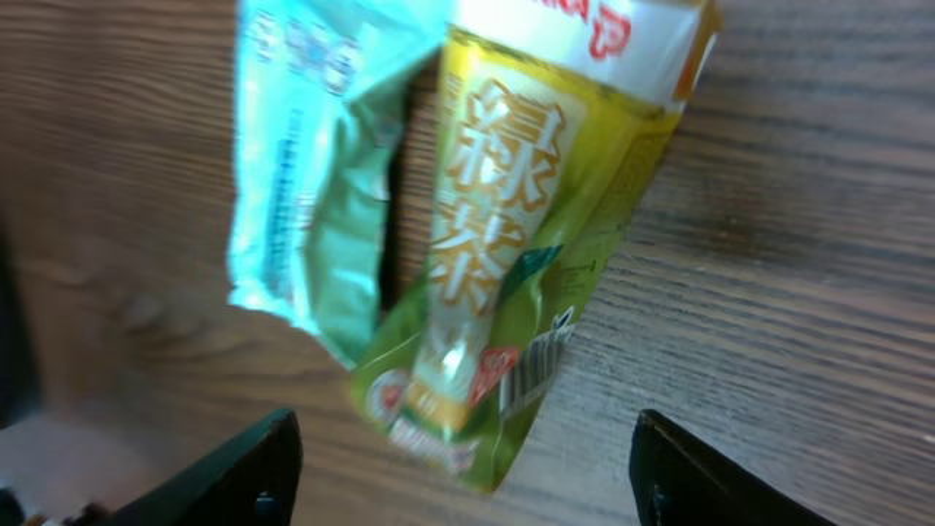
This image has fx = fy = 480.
Find the left/right offset of the teal wipes packet relative to the tips of the gripper. Report lengths in inches. Format: JSON Positive means right.
Answer: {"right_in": -1.4}
Distance from the jaw tips to the teal wipes packet along the approach axis, in inches? Format: JSON
Answer: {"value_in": 2.6}
